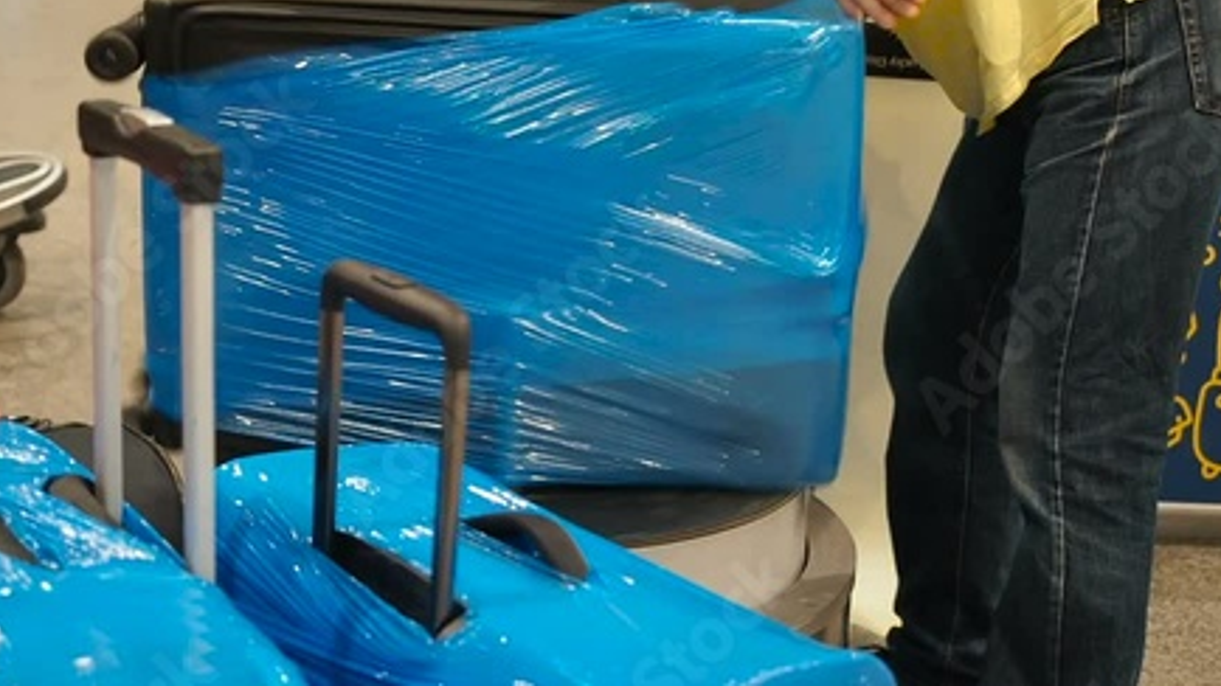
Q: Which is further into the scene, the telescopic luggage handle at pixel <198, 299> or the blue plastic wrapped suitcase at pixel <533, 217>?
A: the blue plastic wrapped suitcase
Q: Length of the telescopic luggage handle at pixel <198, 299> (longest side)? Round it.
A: approximately 1 foot
